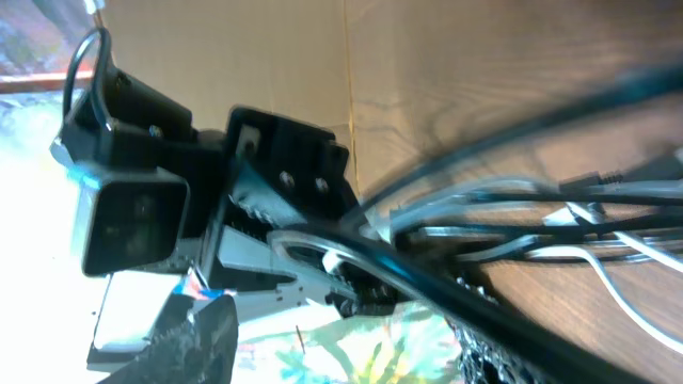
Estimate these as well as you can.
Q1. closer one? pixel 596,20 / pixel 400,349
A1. Pixel 596,20

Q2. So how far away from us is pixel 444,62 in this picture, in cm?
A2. 42.0 centimetres

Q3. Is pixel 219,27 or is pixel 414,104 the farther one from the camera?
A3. Pixel 219,27

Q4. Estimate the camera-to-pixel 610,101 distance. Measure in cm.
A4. 21.7 centimetres

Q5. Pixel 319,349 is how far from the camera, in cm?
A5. 120.2 centimetres

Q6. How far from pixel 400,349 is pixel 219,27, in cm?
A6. 117.7 centimetres

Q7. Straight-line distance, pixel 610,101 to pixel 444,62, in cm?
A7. 23.0 centimetres

